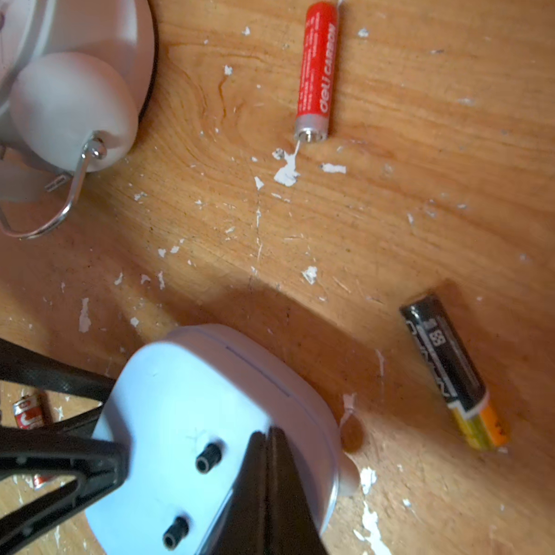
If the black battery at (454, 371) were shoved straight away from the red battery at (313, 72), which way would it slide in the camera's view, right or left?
right
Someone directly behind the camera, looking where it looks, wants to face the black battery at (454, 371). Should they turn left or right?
right
